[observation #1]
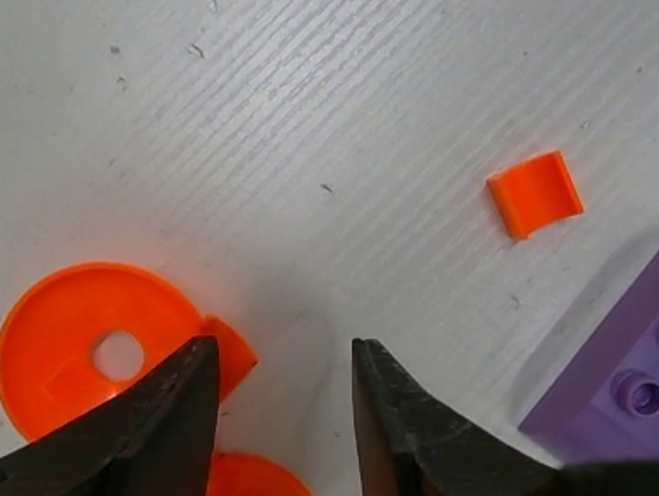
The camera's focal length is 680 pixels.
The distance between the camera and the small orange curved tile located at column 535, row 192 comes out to 16.0 cm.
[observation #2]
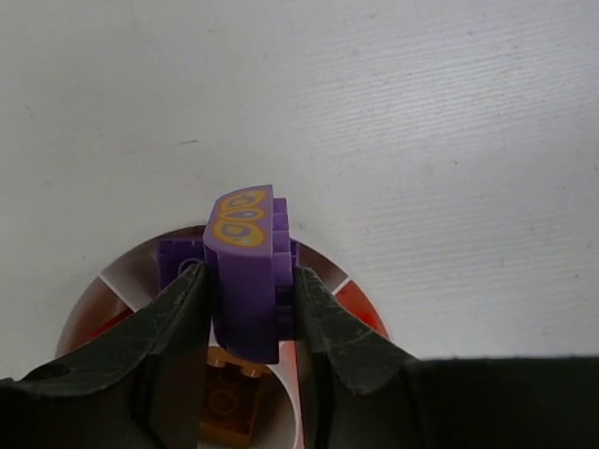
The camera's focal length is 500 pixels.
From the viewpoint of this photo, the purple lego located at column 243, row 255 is 12.7 cm away.
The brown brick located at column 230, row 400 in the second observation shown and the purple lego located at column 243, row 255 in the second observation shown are 11.9 cm apart.
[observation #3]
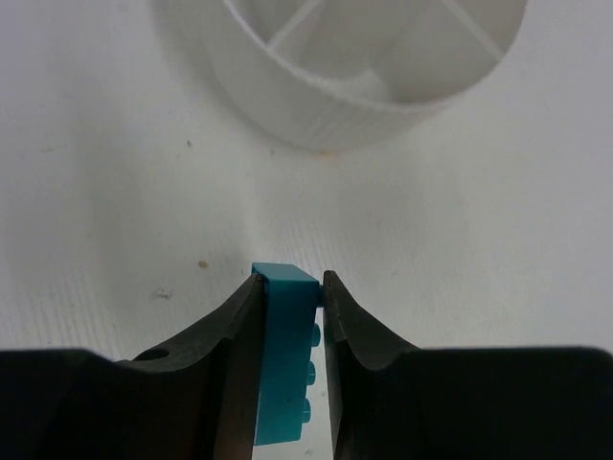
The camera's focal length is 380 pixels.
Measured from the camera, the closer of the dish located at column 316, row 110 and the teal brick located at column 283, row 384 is the teal brick.
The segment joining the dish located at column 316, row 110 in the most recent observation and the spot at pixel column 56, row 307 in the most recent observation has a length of 16.8 cm.
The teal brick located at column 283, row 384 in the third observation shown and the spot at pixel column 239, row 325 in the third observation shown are 5.8 cm apart.
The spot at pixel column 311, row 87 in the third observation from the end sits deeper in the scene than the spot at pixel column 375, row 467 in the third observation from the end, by 6.2 cm.
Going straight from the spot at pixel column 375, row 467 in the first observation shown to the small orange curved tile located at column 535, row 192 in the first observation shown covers 8.7 cm.
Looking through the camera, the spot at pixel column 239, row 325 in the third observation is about 9.3 cm away.
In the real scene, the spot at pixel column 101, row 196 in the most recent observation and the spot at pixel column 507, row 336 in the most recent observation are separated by 27.8 cm, point to point.
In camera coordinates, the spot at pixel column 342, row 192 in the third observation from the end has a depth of 16.2 cm.
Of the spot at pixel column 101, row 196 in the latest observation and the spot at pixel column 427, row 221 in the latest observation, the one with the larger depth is the spot at pixel column 427, row 221 in the latest observation.
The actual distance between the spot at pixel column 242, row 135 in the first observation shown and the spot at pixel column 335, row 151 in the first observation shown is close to 2.2 cm.
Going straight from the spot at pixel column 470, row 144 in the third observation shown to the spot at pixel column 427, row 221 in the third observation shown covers 6.7 cm.
